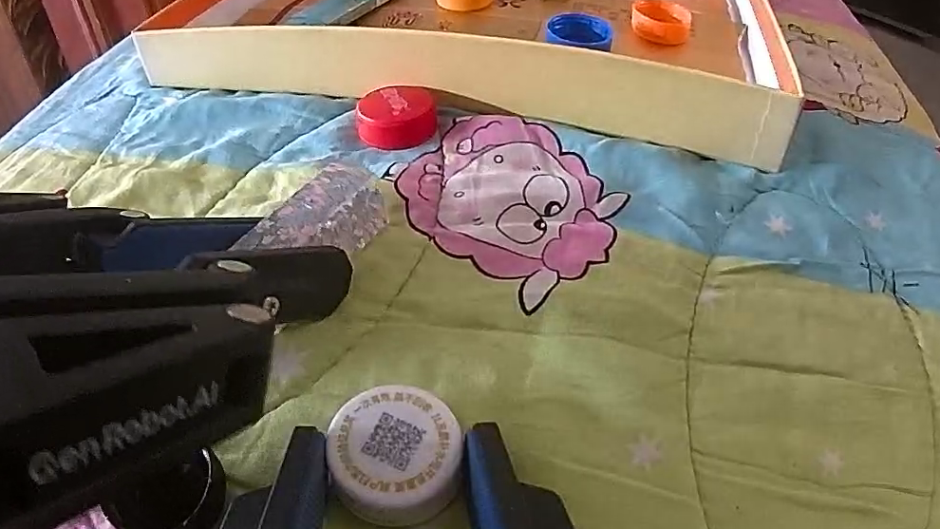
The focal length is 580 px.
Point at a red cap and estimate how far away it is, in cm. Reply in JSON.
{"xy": [396, 119], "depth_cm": 20.3}
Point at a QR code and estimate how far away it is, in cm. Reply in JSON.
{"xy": [396, 436], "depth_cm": 12.1}
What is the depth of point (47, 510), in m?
0.05
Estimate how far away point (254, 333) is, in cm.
8.7
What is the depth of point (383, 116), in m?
0.20
